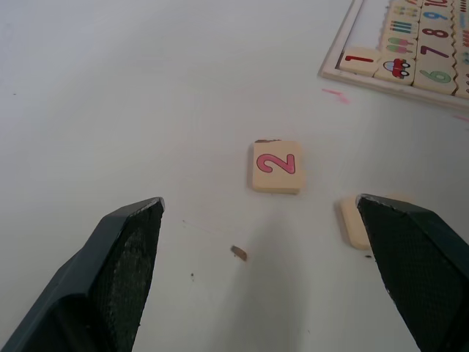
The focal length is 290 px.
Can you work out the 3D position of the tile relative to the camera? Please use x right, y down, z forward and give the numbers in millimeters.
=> (23, -3, 157)
